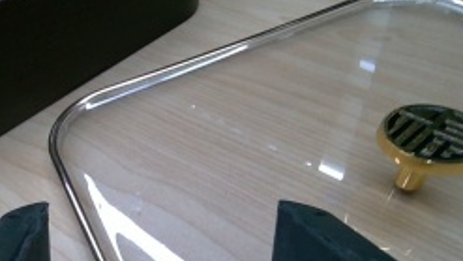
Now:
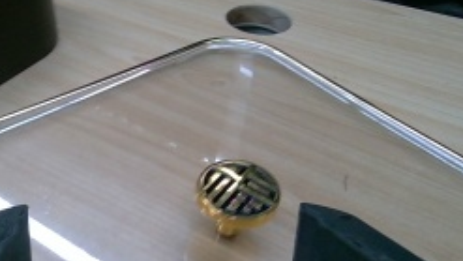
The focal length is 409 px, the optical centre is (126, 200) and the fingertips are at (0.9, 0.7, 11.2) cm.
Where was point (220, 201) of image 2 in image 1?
[410, 145]
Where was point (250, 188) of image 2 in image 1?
[448, 133]
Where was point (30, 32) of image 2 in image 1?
out of view
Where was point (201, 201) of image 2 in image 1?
[386, 146]
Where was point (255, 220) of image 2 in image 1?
[458, 166]
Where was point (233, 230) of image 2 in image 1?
[417, 183]
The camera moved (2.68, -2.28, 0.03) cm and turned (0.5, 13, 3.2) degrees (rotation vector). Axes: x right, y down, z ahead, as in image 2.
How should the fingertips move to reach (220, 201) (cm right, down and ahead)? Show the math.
Match in image 1: (410, 145)
Lens distortion: small
With the camera's turn undone = (410, 145) rotated by (-0.5, -13, -3.2) degrees = (286, 143)
Parallax in x = 286 - 220 = 66 px
Pixels from centre = 286 - 126 = 160 px
Depth = (focal length × move right - pixels from centre × move ahead) / parallax = (409 × 2.68 - 160 × 0.03) / 66 = (1096.12 - 4.8) / 66 = 1091.32 / 66 = 16.5 cm
Right of the camera = (x - centre x) × depth / focal length = (220 - 126) × 16.5 / 409 = 3.8 cm
Down from the camera = (y - centre y) × depth / focal length = (201 - 200) × 16.5 / 409 = 0.0 cm
From the fingertips = (right, down, depth) - fingertips = (3.8, 0.0, 16.5) - (0.9, 0.7, 11.2) = (2.9, -0.7, 5.3) cm
Would closing now pinch that exact spot? no
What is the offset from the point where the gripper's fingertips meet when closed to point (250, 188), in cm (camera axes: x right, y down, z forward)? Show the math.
Match in image 1: (448, 133)
Lens distortion: small
With the camera's turn undone = (448, 133) rotated by (-0.5, -13, -3.2) degrees = (315, 132)
Parallax in x = 315 - 250 = 65 px
Pixels from centre = 315 - 126 = 189 px
Depth = (focal length × move right - pixels from centre × move ahead) / parallax = (409 × 2.68 - 189 × 0.03) / 65 = (1096.12 - 5.67) / 65 = 1090.45 / 65 = 16.8 cm
Right of the camera = (x - centre x) × depth / focal length = (250 - 126) × 16.8 / 409 = 5.1 cm
Down from the camera = (y - centre y) × depth / focal length = (188 - 200) × 16.8 / 409 = -0.5 cm
From the fingertips = (right, down, depth) - fingertips = (5.1, -0.5, 16.8) - (0.9, 0.7, 11.2) = (4.2, -1.2, 5.6) cm
Would closing now pinch that exact spot? no
